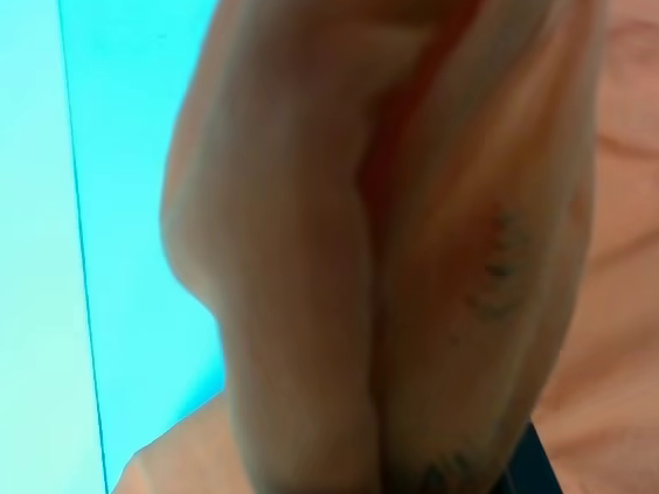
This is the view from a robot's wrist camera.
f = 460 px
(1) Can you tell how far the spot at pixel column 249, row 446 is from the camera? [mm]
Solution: around 73mm
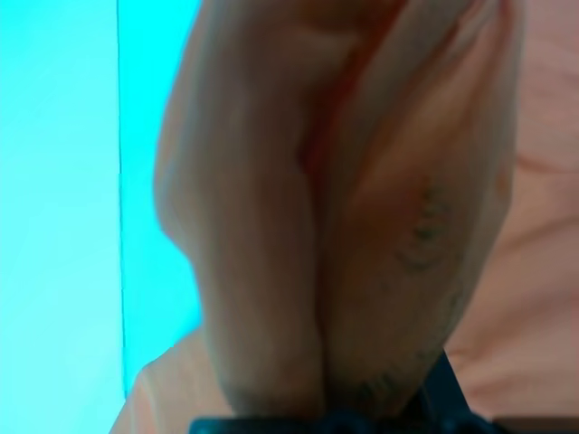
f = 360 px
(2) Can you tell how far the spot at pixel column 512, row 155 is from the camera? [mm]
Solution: around 187mm
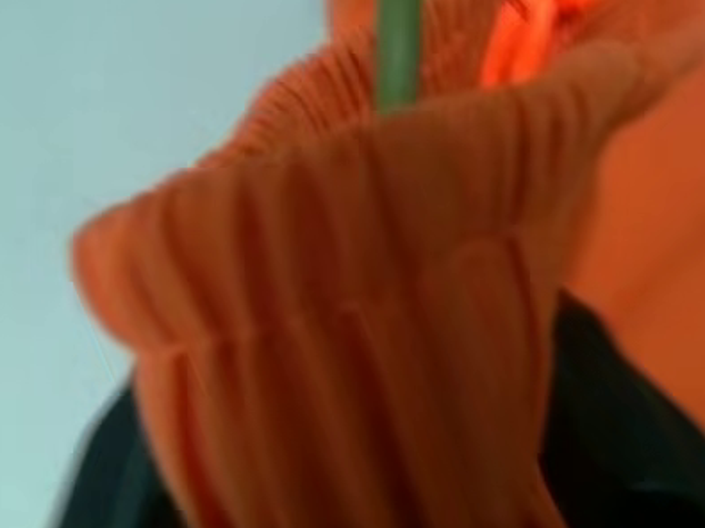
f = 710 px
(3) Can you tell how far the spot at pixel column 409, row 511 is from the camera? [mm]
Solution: around 60mm
